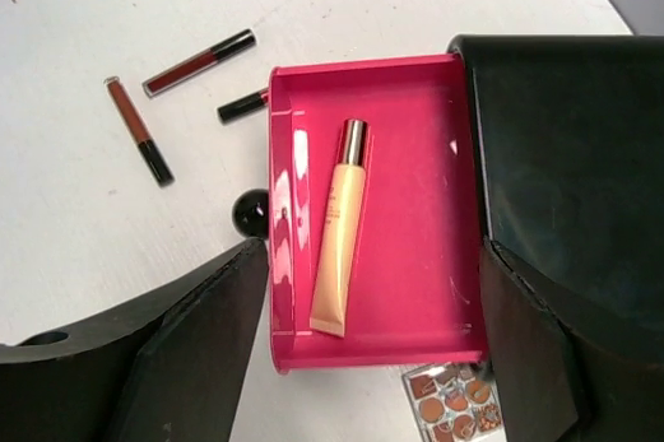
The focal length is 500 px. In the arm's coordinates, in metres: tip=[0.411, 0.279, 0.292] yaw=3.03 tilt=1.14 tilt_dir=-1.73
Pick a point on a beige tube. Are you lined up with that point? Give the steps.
Beige tube: pixel (330, 302)
Where the gripper would land, going straight down: (353, 285)
Gap right in the image ≈ -0.012 m
Gap up in the image ≈ -0.010 m
Image right, in the arm's axes = (cos(yaw), sin(yaw)) = (cos(3.03), sin(3.03)) = (-0.994, 0.111)
Image up, in the arm's axes = (-sin(yaw), cos(yaw)) = (-0.111, -0.994)
Move = gap right · image right + gap up · image up = -0.012 · (-0.994, 0.111) + (-0.010) · (-0.111, -0.994) = (0.013, 0.009) m
Goal = tip + move = (0.411, 0.279) + (0.013, 0.009) = (0.424, 0.288) m
Distance to move = √(0.013² + 0.009²) = 0.016 m
Lined up (within 0.02 m)? 0.016 < 0.02, so yes
